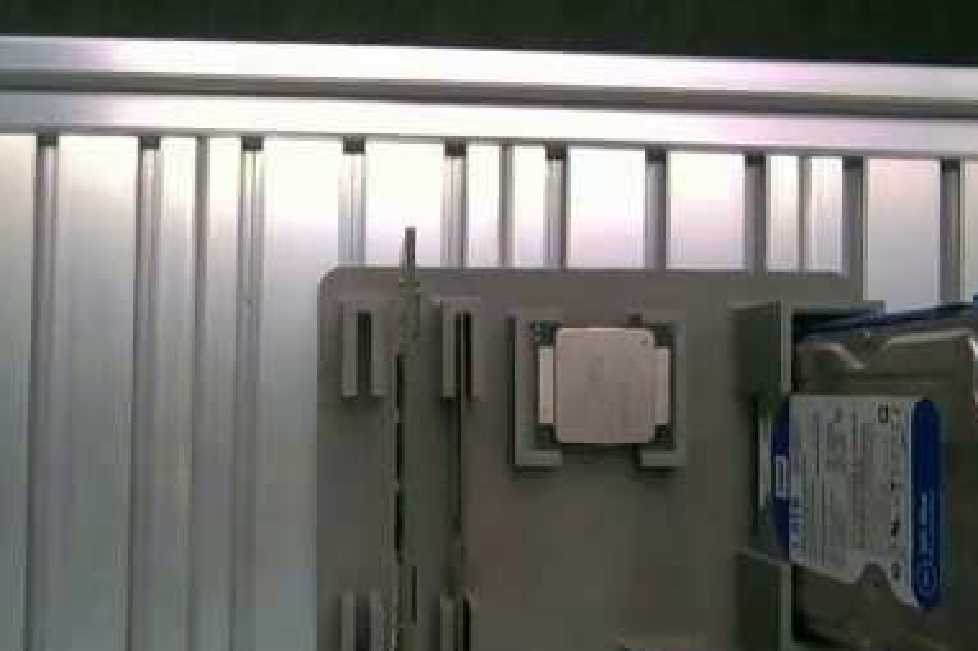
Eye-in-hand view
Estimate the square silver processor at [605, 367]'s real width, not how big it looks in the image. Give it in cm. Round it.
4 cm

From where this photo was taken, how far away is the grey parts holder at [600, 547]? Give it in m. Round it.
0.39 m

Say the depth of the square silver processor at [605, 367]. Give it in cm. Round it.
37 cm

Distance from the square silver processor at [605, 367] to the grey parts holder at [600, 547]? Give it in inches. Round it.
3 in

